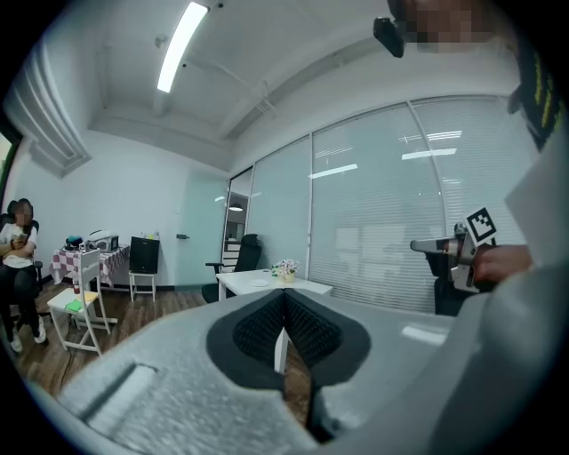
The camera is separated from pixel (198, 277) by 2.25 m.
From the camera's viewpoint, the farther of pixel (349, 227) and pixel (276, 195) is pixel (276, 195).
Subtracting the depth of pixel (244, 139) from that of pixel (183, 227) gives -0.59 m.
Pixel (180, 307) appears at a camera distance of 1.51 m.
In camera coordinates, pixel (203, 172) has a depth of 2.39 m.
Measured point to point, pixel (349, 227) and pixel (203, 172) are 2.80 m apart.
